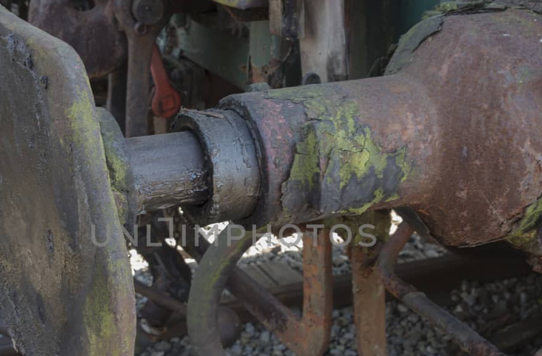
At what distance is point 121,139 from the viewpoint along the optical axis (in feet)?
5.08

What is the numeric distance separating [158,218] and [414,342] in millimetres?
1259

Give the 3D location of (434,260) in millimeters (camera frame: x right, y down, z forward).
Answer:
(711, 362, 3927)

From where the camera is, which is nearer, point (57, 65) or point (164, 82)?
point (57, 65)

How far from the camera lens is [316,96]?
177 centimetres

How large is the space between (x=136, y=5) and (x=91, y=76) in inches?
14.5

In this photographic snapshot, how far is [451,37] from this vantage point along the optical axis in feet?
6.11

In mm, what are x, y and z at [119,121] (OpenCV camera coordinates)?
(-584, -218, 3446)

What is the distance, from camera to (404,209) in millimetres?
2186

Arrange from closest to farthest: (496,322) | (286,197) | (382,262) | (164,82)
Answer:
1. (286,197)
2. (382,262)
3. (164,82)
4. (496,322)

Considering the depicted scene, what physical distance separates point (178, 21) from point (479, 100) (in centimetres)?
187

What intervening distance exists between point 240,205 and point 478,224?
49 cm

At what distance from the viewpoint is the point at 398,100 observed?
5.97 ft

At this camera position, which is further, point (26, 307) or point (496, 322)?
point (496, 322)

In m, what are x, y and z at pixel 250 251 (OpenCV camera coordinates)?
(-0.10, 0.35, 4.24)

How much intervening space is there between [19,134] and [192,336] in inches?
42.2

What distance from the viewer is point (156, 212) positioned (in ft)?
9.56

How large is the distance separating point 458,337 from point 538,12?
74cm

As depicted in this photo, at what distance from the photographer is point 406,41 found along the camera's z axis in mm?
2013

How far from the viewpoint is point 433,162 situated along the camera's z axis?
72.2 inches

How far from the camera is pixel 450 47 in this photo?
185 centimetres

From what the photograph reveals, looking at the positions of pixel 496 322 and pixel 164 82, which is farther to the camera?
pixel 496 322

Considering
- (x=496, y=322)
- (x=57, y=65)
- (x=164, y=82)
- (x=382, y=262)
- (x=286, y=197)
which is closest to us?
(x=57, y=65)
